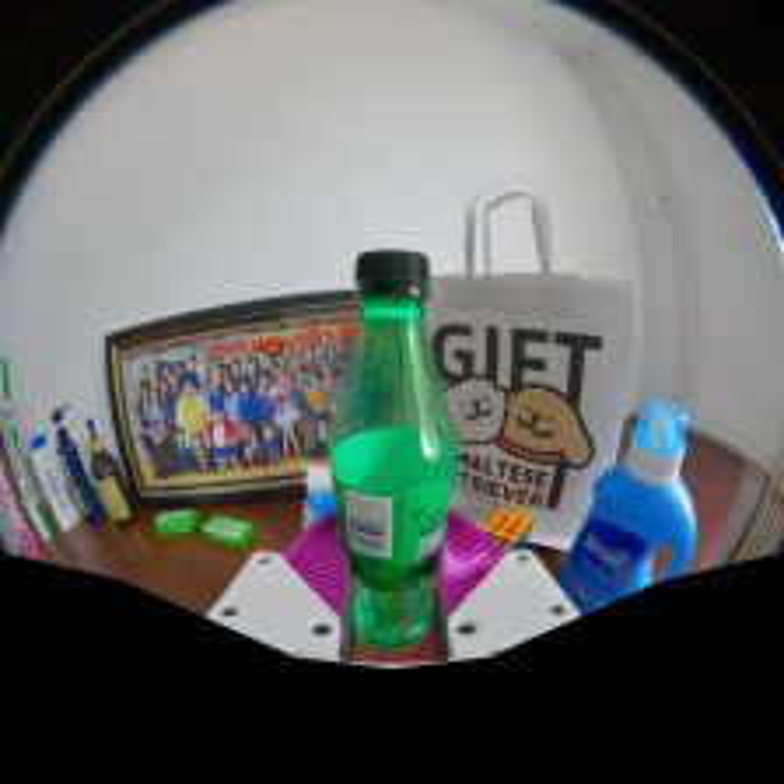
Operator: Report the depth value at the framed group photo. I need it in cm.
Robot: 48.5 cm.
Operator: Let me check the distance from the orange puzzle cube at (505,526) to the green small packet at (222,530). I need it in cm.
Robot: 40.7 cm.
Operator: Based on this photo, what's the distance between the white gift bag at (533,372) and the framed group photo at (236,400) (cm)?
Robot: 46.3 cm.
